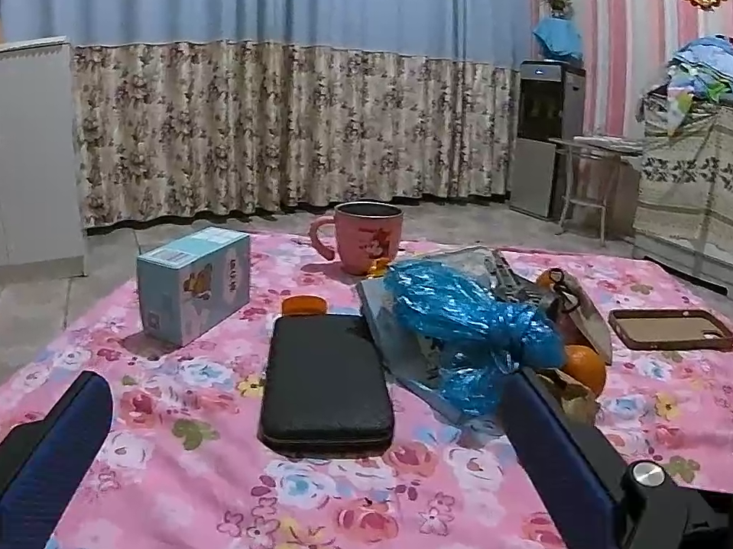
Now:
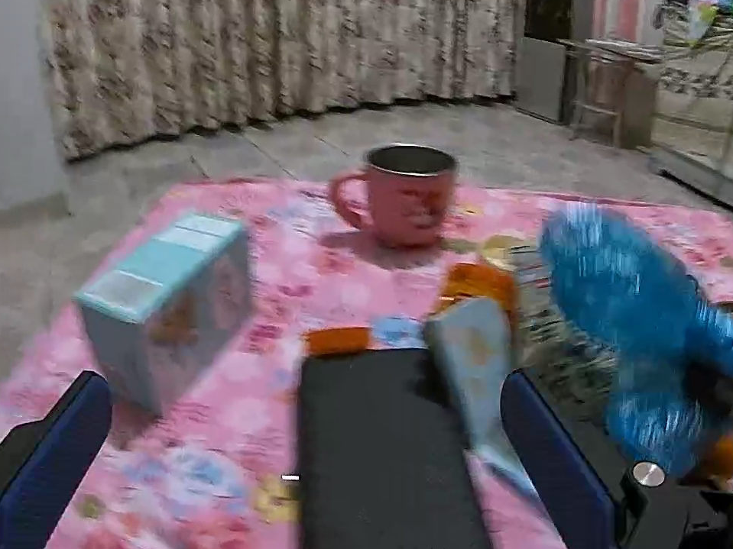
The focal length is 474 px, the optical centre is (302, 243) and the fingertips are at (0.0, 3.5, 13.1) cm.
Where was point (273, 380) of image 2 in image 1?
[257, 333]
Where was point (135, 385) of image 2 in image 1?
[167, 322]
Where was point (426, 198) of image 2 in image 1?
[378, 234]
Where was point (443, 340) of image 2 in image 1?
[367, 299]
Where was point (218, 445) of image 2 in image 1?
[217, 360]
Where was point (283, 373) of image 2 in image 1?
[265, 330]
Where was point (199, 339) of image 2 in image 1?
[211, 300]
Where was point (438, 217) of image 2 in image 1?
[387, 251]
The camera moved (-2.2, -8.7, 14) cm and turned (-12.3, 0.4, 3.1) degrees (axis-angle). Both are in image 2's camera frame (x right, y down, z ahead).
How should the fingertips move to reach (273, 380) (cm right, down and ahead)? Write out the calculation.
Same point in image 1: (257, 333)
Lens distortion: small
With the camera's turn undone = (257, 333) rotated by (12.3, -0.4, -3.1) degrees = (257, 233)
Parallax in y = 233 - 380 = -147 px
Pixels from centre = 233 - 243 = -10 px
Depth = (focal length * move down - pixels from centre * move ahead) / parallax = (474 * (-8.7) - (-10) * 14) / (-147) = (-4123.8 - (-140)) / (-147) = -3983.8 / (-147) = 27.1 cm
Right of the camera ≈ -1.7 cm
Down from the camera ≈ 8.1 cm
Offset = (right, down, depth) - fingertips = (-1.7, 8.1, 27.1) - (0.0, 3.5, 13.1) = (-1.7, 4.6, 14.0) cm
Between the fingers? no
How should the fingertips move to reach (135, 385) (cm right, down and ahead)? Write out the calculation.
Same point in image 1: (167, 322)
Lens distortion: large, but it mostly cancels out here
With the camera's turn undone = (167, 322) rotated by (12.3, -0.4, -3.1) degrees = (167, 227)
Parallax in y = 227 - 385 = -158 px
Pixels from centre = 227 - 243 = -16 px
Depth = (focal length * move down - pixels from centre * move ahead) / parallax = (474 * (-8.7) - (-16) * 14) / (-158) = (-4123.8 - (-224)) / (-158) = -3899.8 / (-158) = 24.7 cm
Right of the camera ≈ -9.4 cm
Down from the camera ≈ 8.0 cm
Offset = (right, down, depth) - fingertips = (-9.4, 8.0, 24.7) - (0.0, 3.5, 13.1) = (-9.4, 4.5, 11.6) cm
Between the fingers? no
